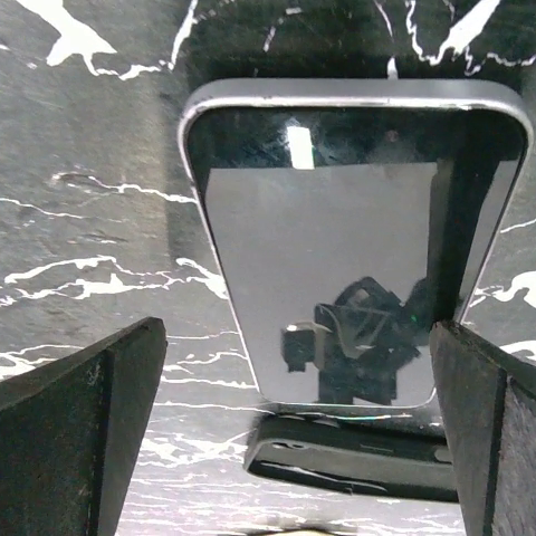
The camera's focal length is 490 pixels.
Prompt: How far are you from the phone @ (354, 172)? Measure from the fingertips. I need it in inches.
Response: The fingertips are 2.4 inches from the phone @ (354, 172).

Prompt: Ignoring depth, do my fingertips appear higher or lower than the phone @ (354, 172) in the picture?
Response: The fingertips are lower in the picture.

